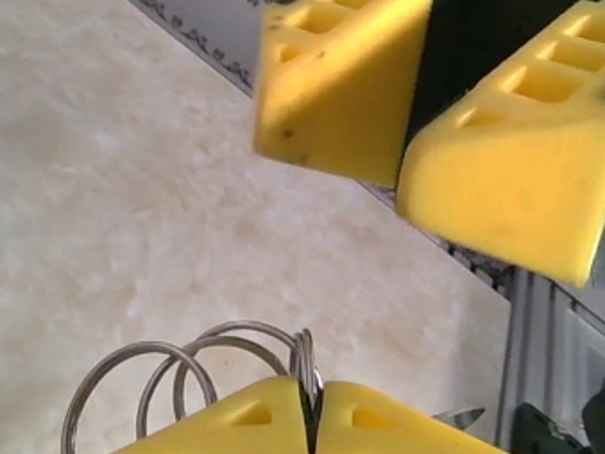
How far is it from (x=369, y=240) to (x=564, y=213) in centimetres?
52.4

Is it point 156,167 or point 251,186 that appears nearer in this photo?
point 156,167

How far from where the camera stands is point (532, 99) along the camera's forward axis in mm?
124

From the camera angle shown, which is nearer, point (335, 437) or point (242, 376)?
point (335, 437)

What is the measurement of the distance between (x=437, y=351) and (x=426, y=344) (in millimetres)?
11

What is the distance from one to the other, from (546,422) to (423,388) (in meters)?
0.126

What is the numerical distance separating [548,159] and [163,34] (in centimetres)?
61.3

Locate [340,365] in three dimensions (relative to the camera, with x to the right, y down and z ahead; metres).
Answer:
(0.028, 0.099, 0.519)

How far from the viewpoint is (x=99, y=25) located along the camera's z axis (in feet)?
2.047

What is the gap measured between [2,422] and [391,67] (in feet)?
0.968

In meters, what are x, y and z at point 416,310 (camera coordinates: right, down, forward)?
(0.097, 0.070, 0.610)

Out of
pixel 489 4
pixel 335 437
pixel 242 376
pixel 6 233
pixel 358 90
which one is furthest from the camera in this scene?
pixel 242 376

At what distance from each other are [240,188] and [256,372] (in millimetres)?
171

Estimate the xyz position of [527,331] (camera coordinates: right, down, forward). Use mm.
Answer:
(215, 99, 683)

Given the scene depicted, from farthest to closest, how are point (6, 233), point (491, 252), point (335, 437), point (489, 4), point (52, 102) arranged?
1. point (52, 102)
2. point (6, 233)
3. point (489, 4)
4. point (491, 252)
5. point (335, 437)

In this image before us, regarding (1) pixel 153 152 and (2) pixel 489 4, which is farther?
(1) pixel 153 152

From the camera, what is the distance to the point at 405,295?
2.020 ft

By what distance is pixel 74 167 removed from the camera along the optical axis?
49.8cm

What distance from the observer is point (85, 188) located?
490 millimetres

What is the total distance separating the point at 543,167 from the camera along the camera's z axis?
113 mm

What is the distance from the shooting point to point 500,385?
0.610 meters

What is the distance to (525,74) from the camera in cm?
12.4

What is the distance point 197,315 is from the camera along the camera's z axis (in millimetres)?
475
